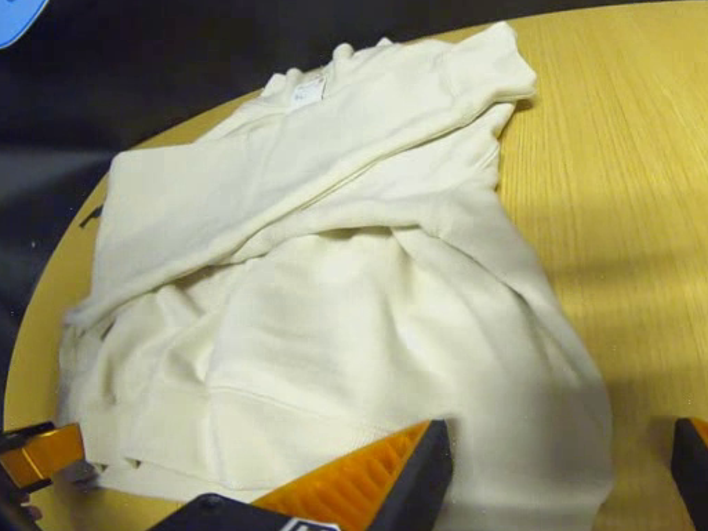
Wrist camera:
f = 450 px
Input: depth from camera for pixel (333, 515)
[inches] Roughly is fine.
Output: 4 in
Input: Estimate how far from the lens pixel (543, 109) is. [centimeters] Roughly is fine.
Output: 27 cm
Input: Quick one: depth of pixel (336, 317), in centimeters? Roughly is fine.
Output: 20 cm
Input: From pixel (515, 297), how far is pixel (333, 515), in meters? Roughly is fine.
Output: 0.12 m
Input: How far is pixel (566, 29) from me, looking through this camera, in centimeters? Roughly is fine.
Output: 33 cm
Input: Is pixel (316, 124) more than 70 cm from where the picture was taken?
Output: no
